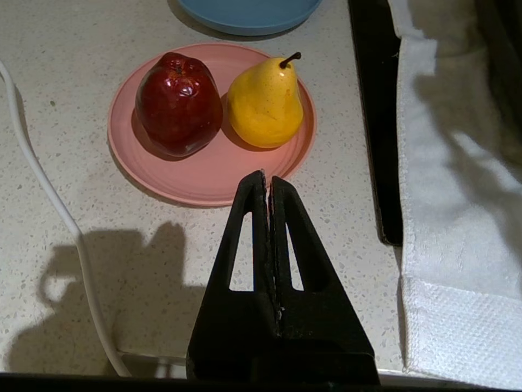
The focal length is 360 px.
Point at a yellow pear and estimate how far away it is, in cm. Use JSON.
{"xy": [265, 106], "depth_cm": 29.5}
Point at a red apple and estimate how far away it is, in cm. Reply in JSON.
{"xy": [178, 99], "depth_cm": 27.3}
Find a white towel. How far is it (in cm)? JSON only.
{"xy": [490, 211], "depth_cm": 31.6}
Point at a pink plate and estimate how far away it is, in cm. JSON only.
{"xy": [195, 180], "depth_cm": 32.5}
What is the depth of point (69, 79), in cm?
38.2
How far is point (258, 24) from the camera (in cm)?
43.7
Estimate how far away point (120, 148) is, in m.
0.32
